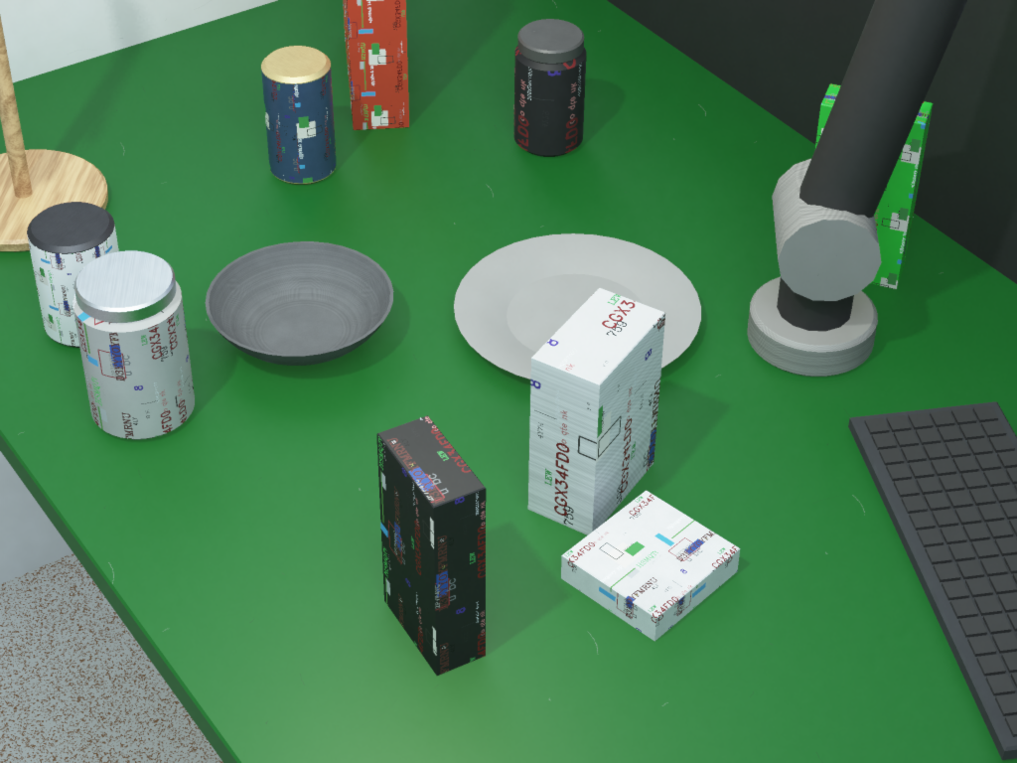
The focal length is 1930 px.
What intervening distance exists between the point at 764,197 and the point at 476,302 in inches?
13.22

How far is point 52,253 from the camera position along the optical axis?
5.356ft

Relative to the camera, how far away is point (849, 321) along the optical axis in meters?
1.685

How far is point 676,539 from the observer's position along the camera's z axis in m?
1.489

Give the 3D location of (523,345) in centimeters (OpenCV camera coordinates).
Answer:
(1.4, -3.2, 170.4)

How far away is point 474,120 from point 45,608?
866mm

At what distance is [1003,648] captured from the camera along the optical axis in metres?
1.420

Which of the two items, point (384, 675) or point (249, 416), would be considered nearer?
point (384, 675)

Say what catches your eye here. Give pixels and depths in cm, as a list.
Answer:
- box [594, 410]: 144.4 cm

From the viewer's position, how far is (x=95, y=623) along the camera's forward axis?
2372mm

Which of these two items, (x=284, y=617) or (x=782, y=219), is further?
(x=782, y=219)

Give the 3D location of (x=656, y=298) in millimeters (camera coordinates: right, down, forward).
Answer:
(134, -75, 1750)

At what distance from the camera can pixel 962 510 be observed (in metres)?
1.531

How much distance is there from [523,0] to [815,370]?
70.5 centimetres

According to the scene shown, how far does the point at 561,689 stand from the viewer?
4.618ft

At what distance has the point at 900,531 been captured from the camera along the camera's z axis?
152.4cm

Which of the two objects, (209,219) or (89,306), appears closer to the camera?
(89,306)

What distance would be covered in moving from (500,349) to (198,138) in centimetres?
46.4
